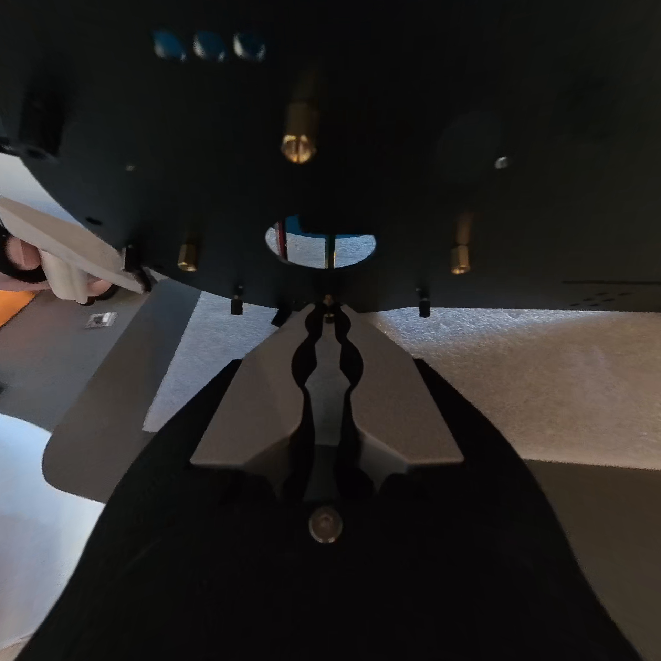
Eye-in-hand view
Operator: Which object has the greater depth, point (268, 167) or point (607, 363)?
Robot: Point (607, 363).
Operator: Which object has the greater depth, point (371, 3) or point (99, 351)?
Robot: Point (99, 351).
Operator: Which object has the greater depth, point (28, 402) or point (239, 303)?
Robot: Point (28, 402).
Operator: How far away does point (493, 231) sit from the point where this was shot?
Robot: 87 mm.
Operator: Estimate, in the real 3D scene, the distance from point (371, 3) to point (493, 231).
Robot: 68 mm.
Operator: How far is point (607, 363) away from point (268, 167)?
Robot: 181 mm.
